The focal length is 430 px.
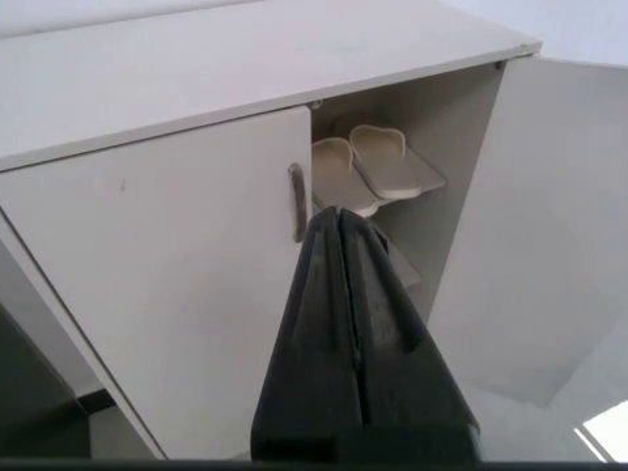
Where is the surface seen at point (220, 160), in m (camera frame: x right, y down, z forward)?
(-0.087, -0.070, 0.395)

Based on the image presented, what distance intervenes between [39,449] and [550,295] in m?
0.886

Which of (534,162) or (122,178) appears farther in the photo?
(534,162)

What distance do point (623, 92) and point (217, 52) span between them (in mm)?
442

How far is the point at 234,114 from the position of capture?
37.4 cm

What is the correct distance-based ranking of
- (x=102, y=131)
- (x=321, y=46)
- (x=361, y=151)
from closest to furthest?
(x=102, y=131)
(x=321, y=46)
(x=361, y=151)

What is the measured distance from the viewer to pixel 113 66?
428 millimetres

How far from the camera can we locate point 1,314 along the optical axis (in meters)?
0.696

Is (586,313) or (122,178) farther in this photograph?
(586,313)

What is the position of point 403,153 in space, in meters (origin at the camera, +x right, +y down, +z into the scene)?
(0.139, -0.127, 0.671)

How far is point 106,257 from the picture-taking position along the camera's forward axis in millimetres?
404

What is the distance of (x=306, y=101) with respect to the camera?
0.396m

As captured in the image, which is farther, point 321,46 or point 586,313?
point 586,313

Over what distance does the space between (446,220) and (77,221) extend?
532 millimetres

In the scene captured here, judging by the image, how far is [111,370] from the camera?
0.506 meters

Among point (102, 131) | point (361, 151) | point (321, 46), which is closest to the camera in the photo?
point (102, 131)

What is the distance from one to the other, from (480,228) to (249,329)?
0.377m

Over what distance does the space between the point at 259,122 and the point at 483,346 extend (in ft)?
2.265

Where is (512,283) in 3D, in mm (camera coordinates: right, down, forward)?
(328, 79, 713)

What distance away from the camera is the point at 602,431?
922 mm

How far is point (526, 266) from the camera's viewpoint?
679 millimetres

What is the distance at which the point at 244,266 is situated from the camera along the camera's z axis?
496 mm

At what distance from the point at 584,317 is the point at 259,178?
0.607 meters
